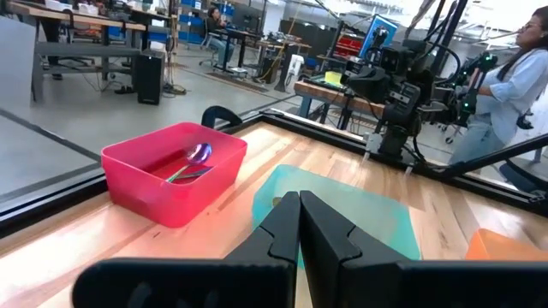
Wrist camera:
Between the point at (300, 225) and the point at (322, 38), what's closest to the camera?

Closer: the point at (300, 225)

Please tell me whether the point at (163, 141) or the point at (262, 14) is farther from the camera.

The point at (262, 14) is further.

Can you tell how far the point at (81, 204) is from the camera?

About 0.337 meters.

